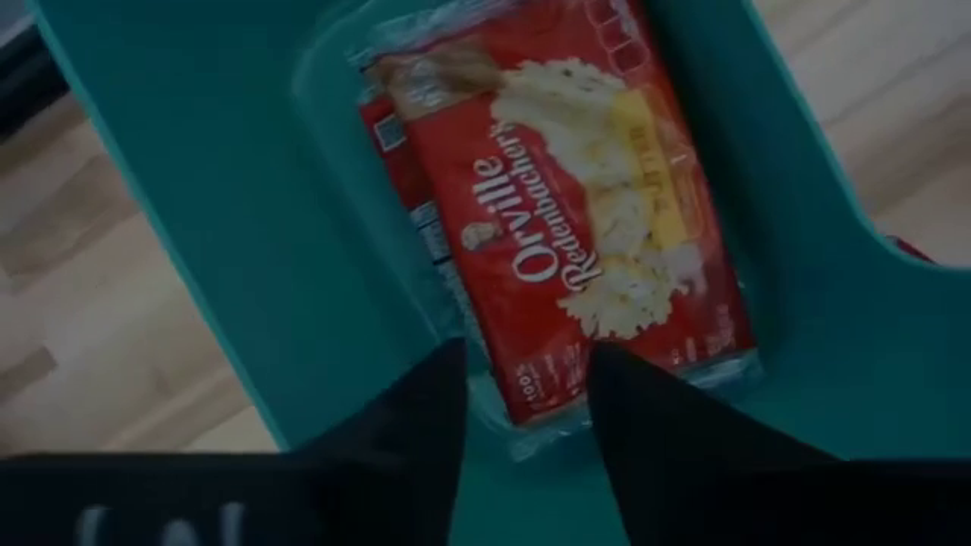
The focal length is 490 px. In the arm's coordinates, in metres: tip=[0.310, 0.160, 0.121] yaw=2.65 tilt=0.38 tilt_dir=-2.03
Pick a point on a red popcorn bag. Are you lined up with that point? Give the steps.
Red popcorn bag: at (584, 249)
Going straight down, the gripper lands at: (520, 334)
Error right in the image ≈ 0.023 m
Error up in the image ≈ 0.032 m
Image right, in the arm's axes = (cos(yaw), sin(yaw)) = (cos(2.65), sin(2.65)) = (-0.882, 0.472)
Image up, in the arm's axes = (-sin(yaw), cos(yaw)) = (-0.472, -0.882)
Move = error right × image right + error up × image up = 0.023 × (-0.882, 0.472) + 0.032 × (-0.472, -0.882) = (-0.035, -0.017) m
Target = tip + move = (0.310, 0.160) + (-0.035, -0.017) = (0.275, 0.143) m
Length of the move = √((-0.035)² + (-0.017)²) = 0.039 m
Lined up (within 0.02 m)? 0.039 ≥ 0.02, so no
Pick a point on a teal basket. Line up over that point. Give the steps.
Teal basket: at (228, 197)
Going straight down, the gripper lands at: (520, 334)
Error right in the image ≈ -0.091 m
Error up in the image ≈ 0.045 m
Image right, in the arm's axes = (cos(yaw), sin(yaw)) = (cos(2.65), sin(2.65)) = (-0.882, 0.472)
Image up, in the arm's axes = (-sin(yaw), cos(yaw)) = (-0.472, -0.882)
Move = error right × image right + error up × image up = -0.091 × (-0.882, 0.472) + 0.045 × (-0.472, -0.882) = (0.059, -0.083) m
Target = tip + move = (0.310, 0.160) + (0.059, -0.083) = (0.369, 0.077) m
Length of the move = √(0.059² + (-0.083)²) = 0.102 m
Lined up to begin with (within 0.02 m)? 0.102 ≥ 0.02, so no
